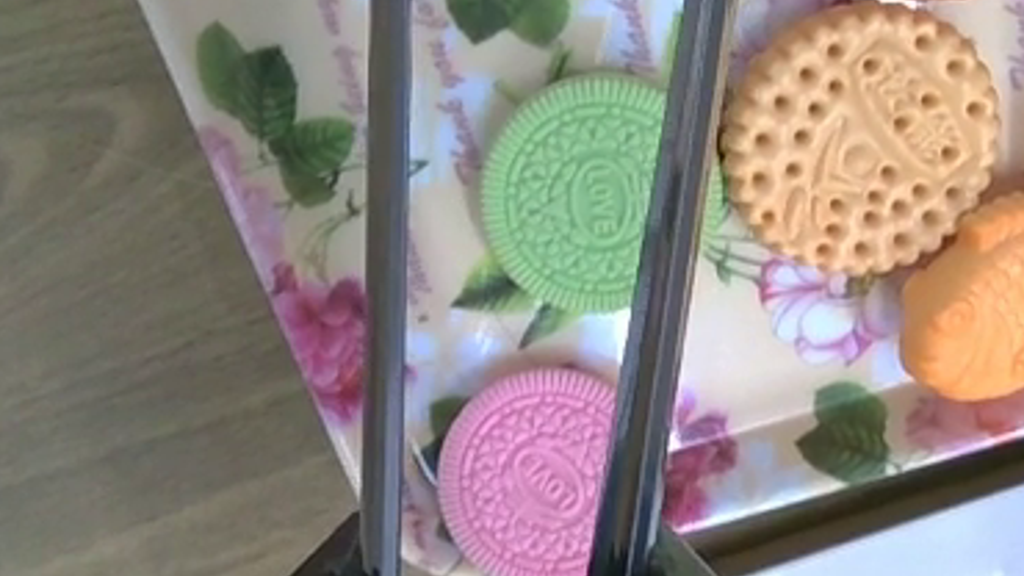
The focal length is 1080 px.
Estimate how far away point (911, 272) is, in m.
0.21
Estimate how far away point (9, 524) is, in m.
0.24
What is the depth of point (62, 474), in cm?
23.2
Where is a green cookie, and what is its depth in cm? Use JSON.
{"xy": [563, 192], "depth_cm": 19.6}
